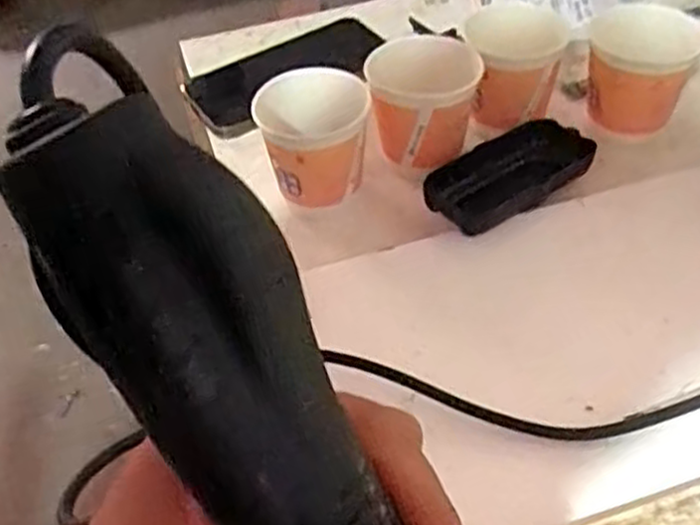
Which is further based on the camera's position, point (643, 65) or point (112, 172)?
point (643, 65)

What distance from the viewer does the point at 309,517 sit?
0.566 ft

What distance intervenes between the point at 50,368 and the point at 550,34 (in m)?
1.009

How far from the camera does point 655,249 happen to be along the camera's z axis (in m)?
0.432

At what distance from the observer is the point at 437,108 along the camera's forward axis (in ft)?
1.520

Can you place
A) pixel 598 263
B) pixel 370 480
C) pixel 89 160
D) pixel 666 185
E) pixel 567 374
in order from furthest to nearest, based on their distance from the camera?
pixel 666 185 → pixel 598 263 → pixel 567 374 → pixel 370 480 → pixel 89 160

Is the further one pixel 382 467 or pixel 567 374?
pixel 567 374

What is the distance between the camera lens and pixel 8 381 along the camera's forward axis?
121.2 centimetres

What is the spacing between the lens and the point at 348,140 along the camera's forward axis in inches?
17.20

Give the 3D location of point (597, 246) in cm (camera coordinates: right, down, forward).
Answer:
(14.3, -0.9, 43.4)

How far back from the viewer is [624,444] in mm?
348

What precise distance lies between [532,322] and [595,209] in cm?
9.9

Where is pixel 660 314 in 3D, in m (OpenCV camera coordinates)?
(0.165, 0.028, 0.400)

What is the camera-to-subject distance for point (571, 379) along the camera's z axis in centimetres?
37.2

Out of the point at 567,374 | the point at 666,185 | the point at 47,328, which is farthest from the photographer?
the point at 47,328

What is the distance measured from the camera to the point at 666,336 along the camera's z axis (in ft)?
1.280

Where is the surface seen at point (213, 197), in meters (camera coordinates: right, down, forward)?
(-0.025, -0.012, 0.137)

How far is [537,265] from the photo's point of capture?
0.425 meters

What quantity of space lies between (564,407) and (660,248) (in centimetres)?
13.1

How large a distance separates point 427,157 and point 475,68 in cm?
6.4

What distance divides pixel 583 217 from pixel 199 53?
0.341 meters

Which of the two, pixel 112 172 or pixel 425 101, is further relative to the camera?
pixel 425 101

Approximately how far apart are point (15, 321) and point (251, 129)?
2.800 ft
